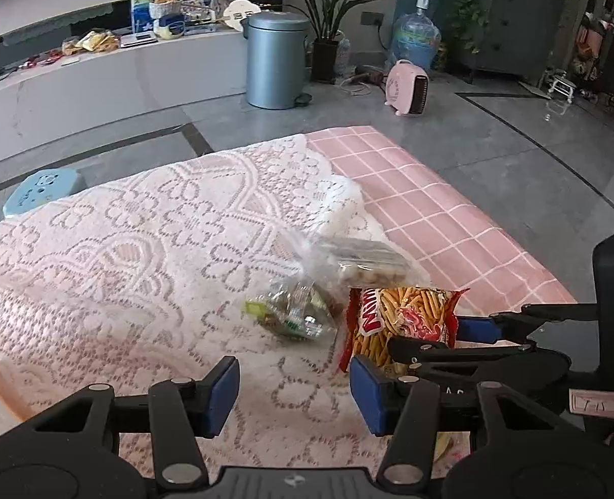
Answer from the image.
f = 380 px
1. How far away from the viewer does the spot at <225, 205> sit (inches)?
~14.9 inches
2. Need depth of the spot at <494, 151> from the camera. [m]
~1.490 meters
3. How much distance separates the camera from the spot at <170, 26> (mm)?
~1269 millimeters
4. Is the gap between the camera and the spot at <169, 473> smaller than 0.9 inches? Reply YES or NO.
NO
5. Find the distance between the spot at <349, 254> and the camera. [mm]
~295 millimeters
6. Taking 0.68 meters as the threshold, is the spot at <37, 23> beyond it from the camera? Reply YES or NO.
YES
